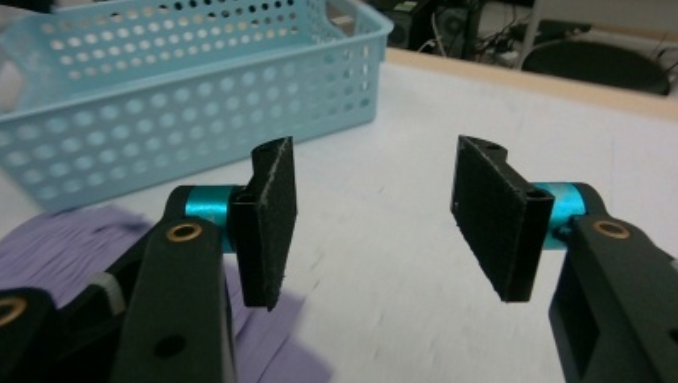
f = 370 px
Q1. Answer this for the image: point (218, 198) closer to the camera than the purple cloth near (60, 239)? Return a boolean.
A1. true

